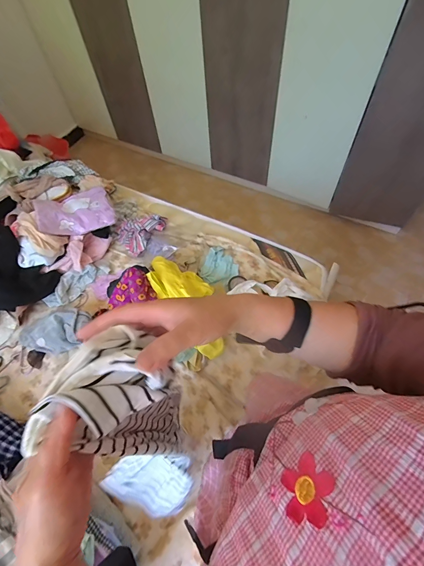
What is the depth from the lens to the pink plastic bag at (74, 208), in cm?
103.0
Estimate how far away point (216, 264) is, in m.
1.016
